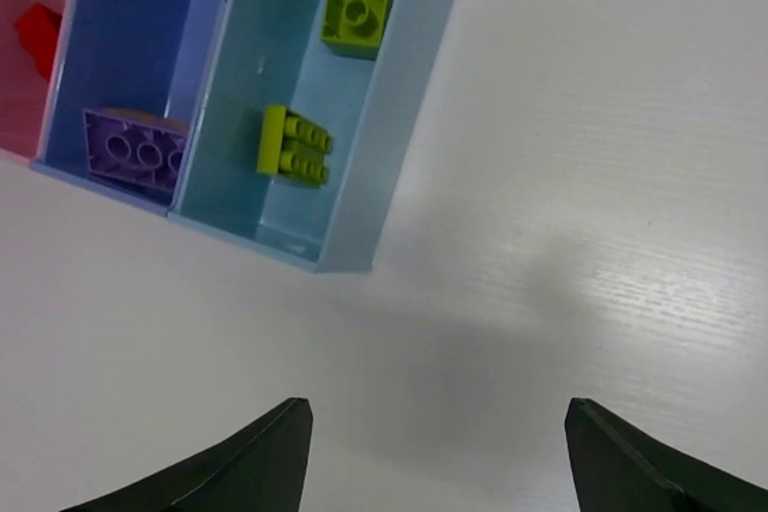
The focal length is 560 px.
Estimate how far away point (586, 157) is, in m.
0.28
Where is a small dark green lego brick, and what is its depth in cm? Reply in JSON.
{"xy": [357, 10], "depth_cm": 27.8}
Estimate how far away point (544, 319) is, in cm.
29.1
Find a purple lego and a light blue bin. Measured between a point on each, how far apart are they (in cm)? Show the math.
Purple lego: at (134, 147), depth ≈ 27.6 cm
Light blue bin: at (273, 57), depth ≈ 27.3 cm
Offset across the image ≈ 8.3 cm
Depth offset = 27.6 - 27.3 = 0.3 cm
Total distance = sqrt(offset across the image^2 + depth offset^2) = sqrt(8.3^2 + 0.3^2) = 8.3 cm
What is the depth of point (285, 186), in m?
0.31
